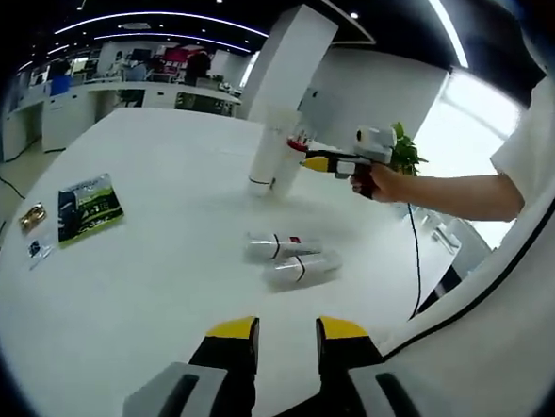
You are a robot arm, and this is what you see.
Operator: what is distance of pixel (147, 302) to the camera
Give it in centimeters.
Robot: ~16.0 centimeters.
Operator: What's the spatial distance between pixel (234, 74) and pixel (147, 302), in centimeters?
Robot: ~629.3 centimeters.
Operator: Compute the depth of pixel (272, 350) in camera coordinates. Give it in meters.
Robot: ~0.172 meters.
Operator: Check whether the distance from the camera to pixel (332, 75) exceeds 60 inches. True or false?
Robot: True.
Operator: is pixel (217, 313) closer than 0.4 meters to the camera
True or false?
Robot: True.
